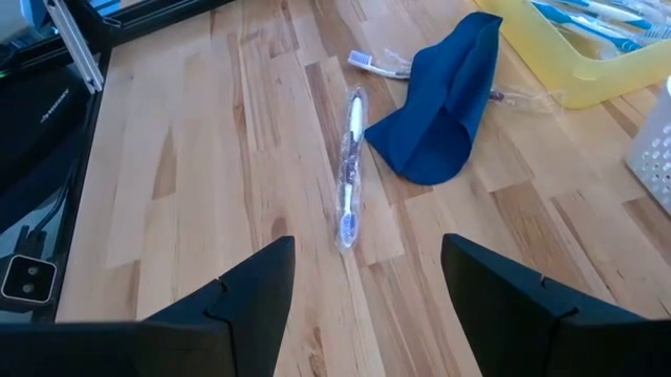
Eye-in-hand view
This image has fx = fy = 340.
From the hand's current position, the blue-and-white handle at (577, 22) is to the right.
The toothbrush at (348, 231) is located 199 mm from the end effector's fingertips.
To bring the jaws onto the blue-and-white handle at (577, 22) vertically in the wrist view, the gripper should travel 94 mm up.
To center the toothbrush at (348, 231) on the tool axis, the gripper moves 5 mm left and 89 mm down.
